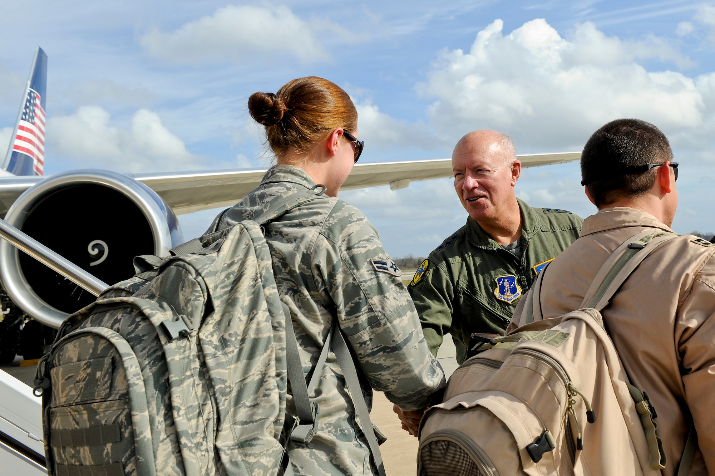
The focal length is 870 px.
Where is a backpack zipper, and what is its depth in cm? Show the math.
Location: (568, 390)
Opposite edges: (532, 349), (582, 447)
Size in pixels = √((582 - 532)² + (447 - 349)²) = 110 px
Physical size ≈ 20.4 cm
Distance from the camera = focal length · physical size / size in pixels = 870 · 20.4 / 110 = 161.3 cm
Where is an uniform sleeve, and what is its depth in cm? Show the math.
Location: (374, 311)
Opposite edges: (330, 214), (420, 408)
Size in pixels = √((420 - 330)² + (408 - 214)²) = 214 px
Physical size ≈ 44.4 cm
Distance from the camera = focal length · physical size / size in pixels = 870 · 44.4 / 214 = 180.5 cm
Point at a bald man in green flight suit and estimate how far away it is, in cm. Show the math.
Location: (484, 250)
Opposite edges: (416, 435), (512, 143)
Size in pixels = √((512 - 416)² + (435 - 143)²) = 307 px
Physical size ≈ 98.3 cm
Distance from the camera = focal length · physical size / size in pixels = 870 · 98.3 / 307 = 278.6 cm
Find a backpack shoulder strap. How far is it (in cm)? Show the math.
Location: (605, 273)
Opposite edges: (522, 322), (676, 234)
Size in pixels = √((676 - 522)² + (322 - 234)²) = 177 px
Physical size ≈ 36.1 cm
Distance from the camera = focal length · physical size / size in pixels = 870 · 36.1 / 177 = 177.4 cm
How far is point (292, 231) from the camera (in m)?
1.802
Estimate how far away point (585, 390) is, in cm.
163.0
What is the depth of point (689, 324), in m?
1.641
